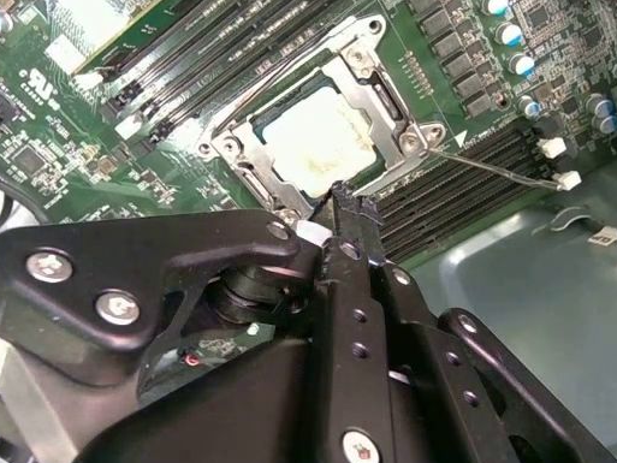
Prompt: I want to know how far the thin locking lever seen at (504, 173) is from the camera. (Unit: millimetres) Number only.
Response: 232

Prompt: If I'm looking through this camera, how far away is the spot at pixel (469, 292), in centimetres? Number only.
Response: 23.2

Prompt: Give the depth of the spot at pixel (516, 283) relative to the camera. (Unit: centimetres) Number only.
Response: 21.9

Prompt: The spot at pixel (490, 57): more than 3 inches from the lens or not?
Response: yes

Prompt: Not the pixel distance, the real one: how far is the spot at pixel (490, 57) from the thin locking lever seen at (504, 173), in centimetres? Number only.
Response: 5.6

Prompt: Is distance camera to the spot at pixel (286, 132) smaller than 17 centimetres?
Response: no

